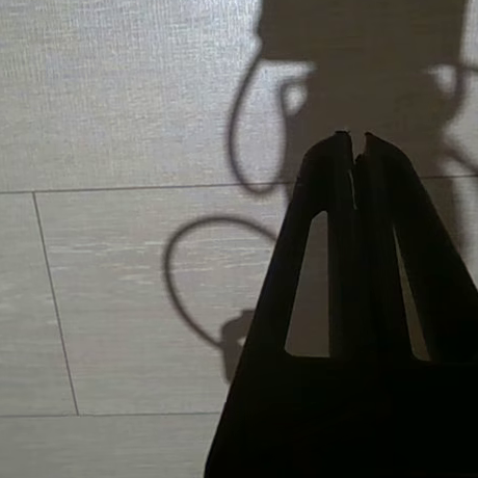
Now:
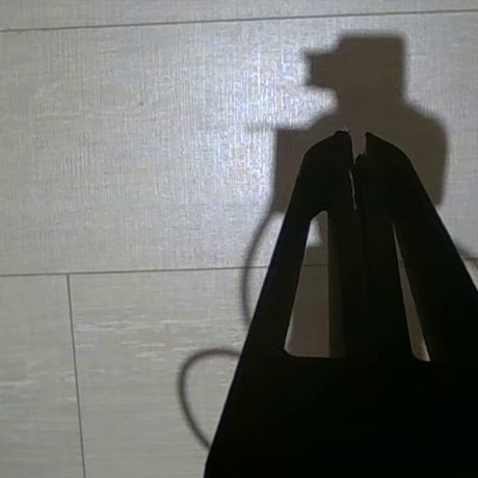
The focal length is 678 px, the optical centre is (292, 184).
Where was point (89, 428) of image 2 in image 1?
[74, 350]
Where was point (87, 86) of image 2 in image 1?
out of view
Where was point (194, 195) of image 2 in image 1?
[175, 103]
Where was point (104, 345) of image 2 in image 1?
[82, 268]
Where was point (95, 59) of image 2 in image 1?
out of view
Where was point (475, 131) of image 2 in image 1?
out of view
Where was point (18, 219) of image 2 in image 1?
out of view
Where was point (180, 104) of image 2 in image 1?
out of view
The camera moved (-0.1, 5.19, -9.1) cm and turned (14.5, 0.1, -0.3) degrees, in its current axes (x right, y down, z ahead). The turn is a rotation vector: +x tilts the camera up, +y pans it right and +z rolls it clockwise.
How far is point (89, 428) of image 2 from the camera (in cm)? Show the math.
In image 1: (74, 350)
Lens distortion: small
With the camera's turn undone = (74, 350) rotated by (-14.5, -0.1, 0.3) degrees = (49, 547)
Disparity in y = 547 − 428 = 119 px
Pixels from centre = 547 − 184 = 363 px
Depth = (focal length × move down − pixels from centre × move ahead) ÷ disparity = (678 × 5.19 − 363 × (-9.1)) ÷ 119 = (3518.82 − (-3303.3)) ÷ 119 = 6822.12 ÷ 119 = 57.3 cm
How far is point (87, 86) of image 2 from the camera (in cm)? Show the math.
In image 1: out of view, so can't triangulate
Depth by eye ≈ 53.8 cm
